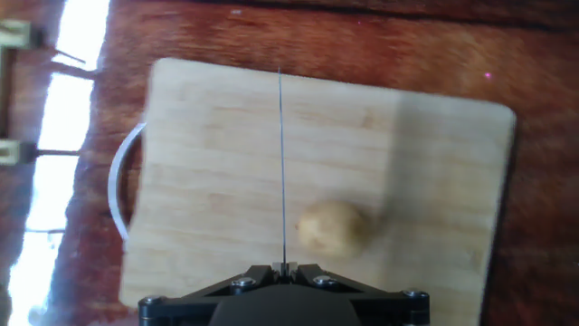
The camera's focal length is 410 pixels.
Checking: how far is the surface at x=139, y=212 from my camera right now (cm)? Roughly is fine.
37 centimetres

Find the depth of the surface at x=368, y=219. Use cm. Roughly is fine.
37 centimetres

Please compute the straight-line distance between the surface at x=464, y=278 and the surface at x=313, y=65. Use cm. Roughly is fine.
24 centimetres

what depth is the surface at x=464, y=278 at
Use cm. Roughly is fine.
38 centimetres

